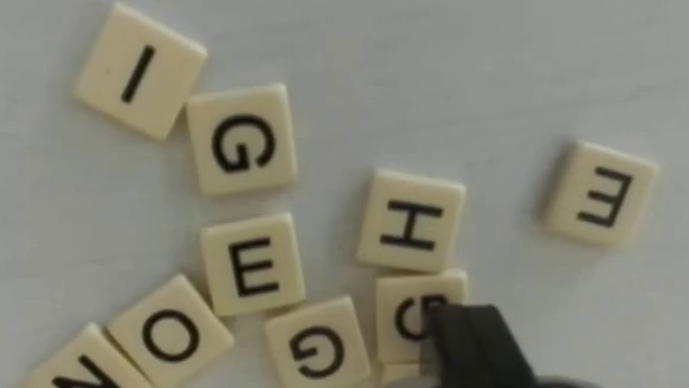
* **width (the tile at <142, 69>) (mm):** 18
